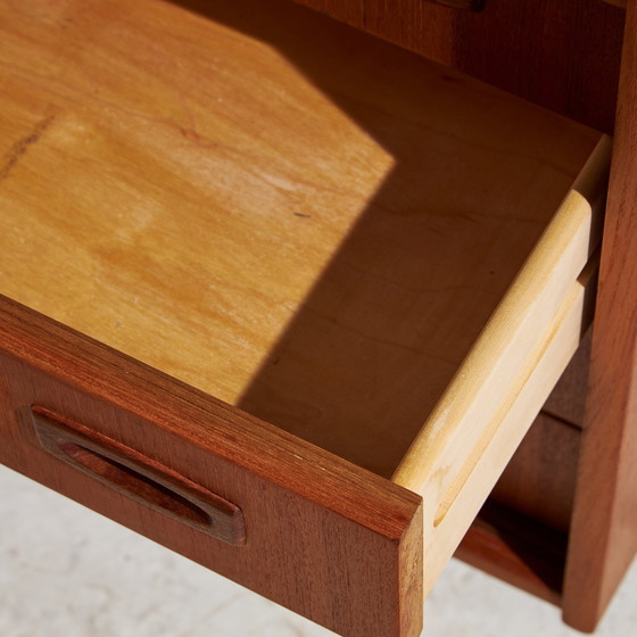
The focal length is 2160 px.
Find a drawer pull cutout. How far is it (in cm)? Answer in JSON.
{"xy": [139, 478], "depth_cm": 101.6}
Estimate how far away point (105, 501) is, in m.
1.016
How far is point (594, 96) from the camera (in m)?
1.042
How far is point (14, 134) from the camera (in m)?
1.113
